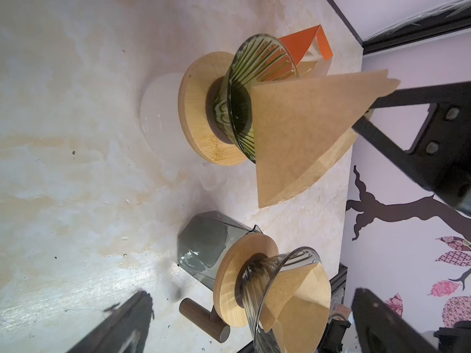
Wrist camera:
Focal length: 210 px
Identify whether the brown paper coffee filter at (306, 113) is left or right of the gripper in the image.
Right.
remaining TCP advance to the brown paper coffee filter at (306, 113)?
10.2 centimeters.
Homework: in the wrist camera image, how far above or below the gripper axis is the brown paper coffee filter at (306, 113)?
5.9 centimeters up.
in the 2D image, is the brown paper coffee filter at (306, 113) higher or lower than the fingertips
Higher.
